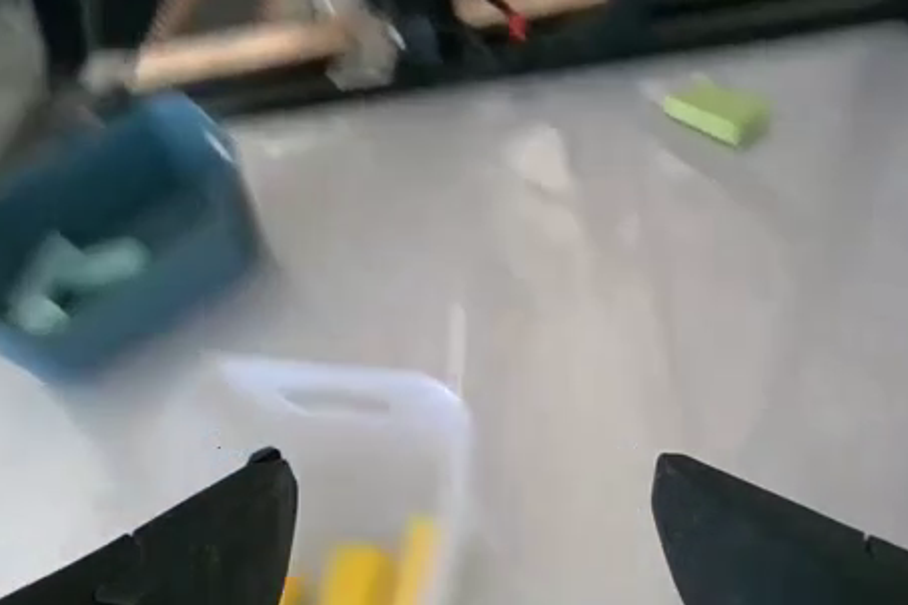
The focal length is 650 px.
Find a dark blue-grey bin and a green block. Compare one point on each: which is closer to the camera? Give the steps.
Dark blue-grey bin: pixel (139, 179), depth ≈ 50.0 cm
Green block: pixel (726, 113), depth ≈ 43.2 cm
Depths: 43.2 < 50.0
Answer: green block
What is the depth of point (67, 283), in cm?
46.8
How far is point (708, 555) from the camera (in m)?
0.089
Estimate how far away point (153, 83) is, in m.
0.676
